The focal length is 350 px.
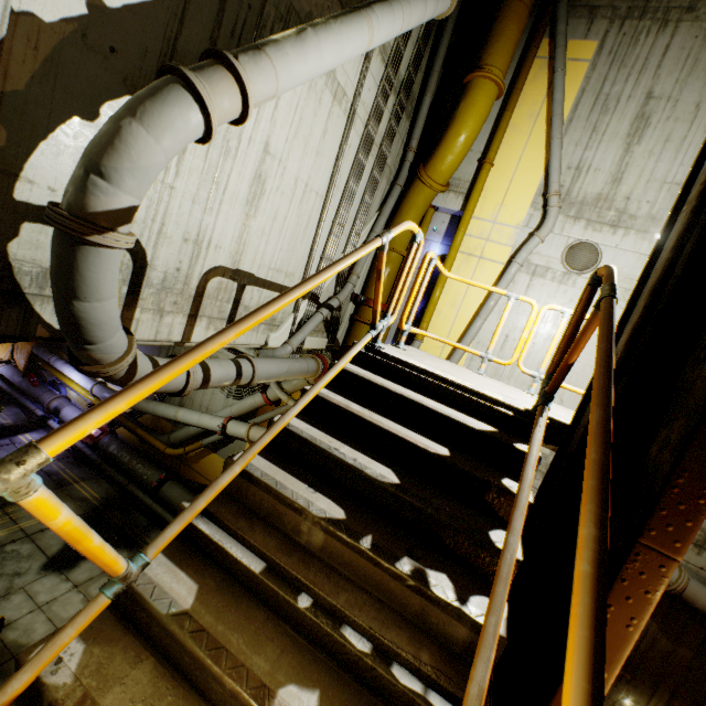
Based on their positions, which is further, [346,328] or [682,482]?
[346,328]

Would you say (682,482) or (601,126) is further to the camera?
(601,126)

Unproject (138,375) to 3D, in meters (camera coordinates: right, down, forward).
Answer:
(-2.63, 0.28, 4.33)

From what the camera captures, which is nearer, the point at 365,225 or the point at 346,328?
the point at 365,225

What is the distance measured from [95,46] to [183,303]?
9.67ft

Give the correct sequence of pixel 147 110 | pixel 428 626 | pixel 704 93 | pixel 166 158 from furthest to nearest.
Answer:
pixel 704 93 → pixel 166 158 → pixel 147 110 → pixel 428 626

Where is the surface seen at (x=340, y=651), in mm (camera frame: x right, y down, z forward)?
(-67, 1571, 1858)

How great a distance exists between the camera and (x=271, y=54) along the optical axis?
3.68 m

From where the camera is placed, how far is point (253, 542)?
2193mm

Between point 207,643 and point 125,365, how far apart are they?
122 inches

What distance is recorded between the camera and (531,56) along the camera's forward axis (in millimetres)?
8477

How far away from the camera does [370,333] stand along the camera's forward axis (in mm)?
3662

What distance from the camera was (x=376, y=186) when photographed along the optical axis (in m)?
8.93

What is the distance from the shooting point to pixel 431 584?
2.04 m

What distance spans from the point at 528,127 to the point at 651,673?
1303cm

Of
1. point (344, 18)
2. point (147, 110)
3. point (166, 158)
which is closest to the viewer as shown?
point (147, 110)

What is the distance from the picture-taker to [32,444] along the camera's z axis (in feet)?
3.95

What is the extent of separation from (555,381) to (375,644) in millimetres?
2172

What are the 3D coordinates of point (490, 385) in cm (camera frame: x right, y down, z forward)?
(171, 40, 439)

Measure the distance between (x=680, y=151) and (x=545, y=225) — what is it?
10.1 ft

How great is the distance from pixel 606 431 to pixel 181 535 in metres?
2.48

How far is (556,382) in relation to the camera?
276 cm

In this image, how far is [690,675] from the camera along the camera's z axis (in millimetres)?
7609
